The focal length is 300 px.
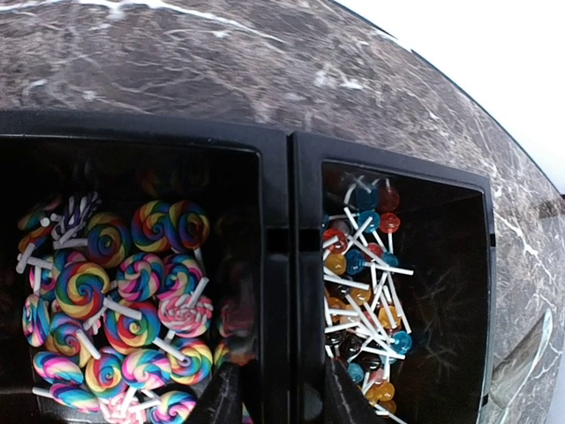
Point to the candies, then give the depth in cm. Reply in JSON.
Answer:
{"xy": [133, 292], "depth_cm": 12.1}

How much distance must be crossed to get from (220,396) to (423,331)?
0.141m

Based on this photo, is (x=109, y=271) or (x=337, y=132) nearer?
(x=109, y=271)

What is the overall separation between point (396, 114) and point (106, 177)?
0.714ft

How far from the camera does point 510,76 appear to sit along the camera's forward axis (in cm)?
26.4

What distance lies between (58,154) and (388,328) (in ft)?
0.593

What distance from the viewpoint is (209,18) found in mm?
177

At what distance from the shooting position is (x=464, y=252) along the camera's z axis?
0.142m

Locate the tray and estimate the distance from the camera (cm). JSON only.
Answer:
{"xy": [177, 132], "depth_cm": 8.2}

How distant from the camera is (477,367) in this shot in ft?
0.402

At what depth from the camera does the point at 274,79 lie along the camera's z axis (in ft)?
0.617

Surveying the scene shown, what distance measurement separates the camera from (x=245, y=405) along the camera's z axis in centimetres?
8.5

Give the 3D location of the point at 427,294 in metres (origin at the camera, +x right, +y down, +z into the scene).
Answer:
(0.091, 0.048, 0.162)

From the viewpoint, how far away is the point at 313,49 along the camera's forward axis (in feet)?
0.675

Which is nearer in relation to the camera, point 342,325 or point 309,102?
point 342,325

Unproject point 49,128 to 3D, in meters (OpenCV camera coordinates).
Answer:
(-0.065, -0.024, 0.068)

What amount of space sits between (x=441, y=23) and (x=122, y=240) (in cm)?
33.9

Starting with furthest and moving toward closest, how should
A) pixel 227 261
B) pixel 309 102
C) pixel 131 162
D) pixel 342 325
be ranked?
1. pixel 309 102
2. pixel 342 325
3. pixel 227 261
4. pixel 131 162

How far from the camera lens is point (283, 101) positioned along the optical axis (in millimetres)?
188
